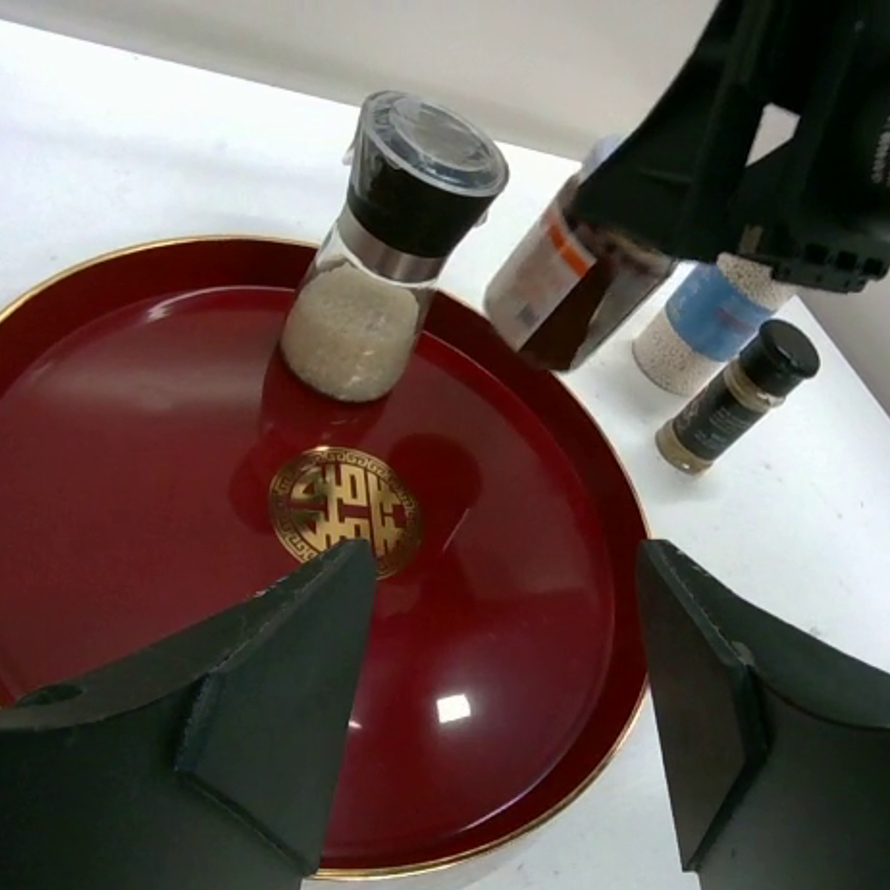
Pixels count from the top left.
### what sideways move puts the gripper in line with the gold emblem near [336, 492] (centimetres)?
8.0 centimeters left

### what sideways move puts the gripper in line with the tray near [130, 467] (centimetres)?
15.2 centimeters left

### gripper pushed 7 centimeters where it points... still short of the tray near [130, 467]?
yes

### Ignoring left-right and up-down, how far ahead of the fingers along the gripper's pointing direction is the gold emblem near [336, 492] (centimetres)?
12.5 centimeters

